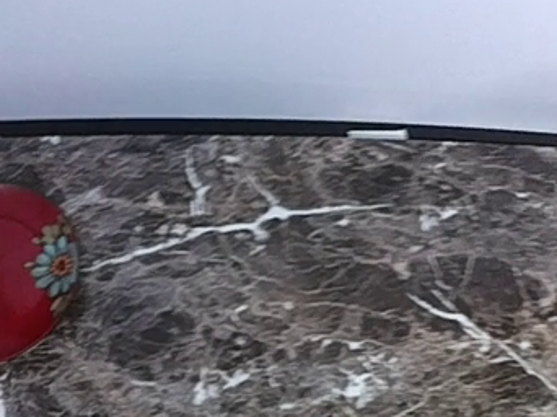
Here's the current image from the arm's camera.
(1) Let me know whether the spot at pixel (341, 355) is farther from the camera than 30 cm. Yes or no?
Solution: Yes
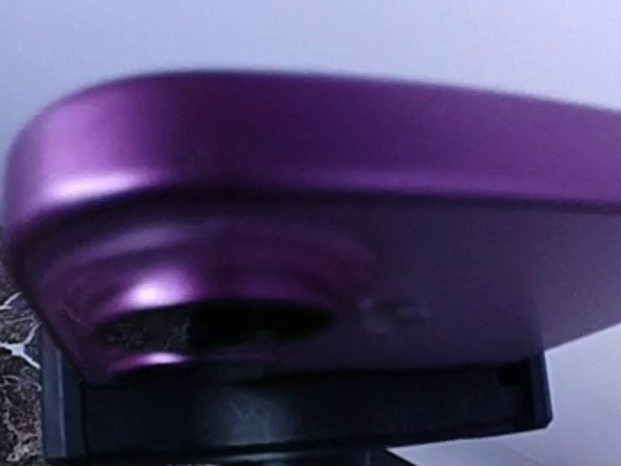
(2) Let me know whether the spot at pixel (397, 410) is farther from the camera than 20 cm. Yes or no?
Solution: No
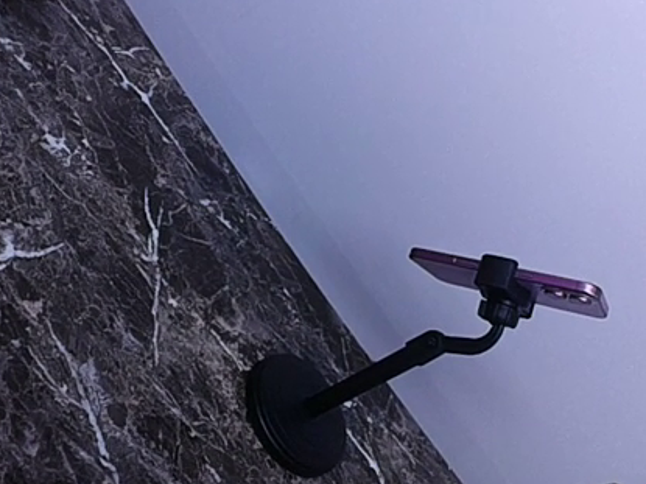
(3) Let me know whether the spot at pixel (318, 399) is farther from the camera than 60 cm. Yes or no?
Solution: No
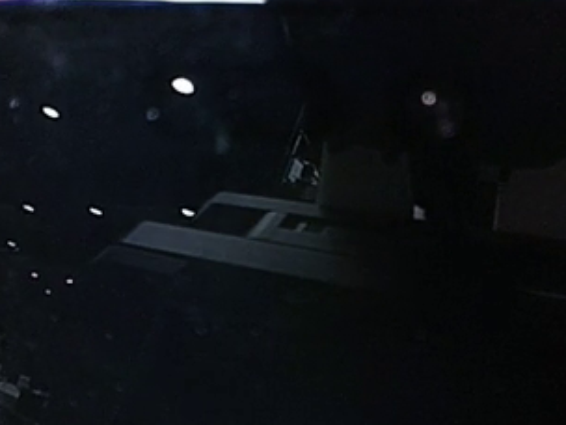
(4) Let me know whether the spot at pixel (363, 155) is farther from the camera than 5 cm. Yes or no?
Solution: No
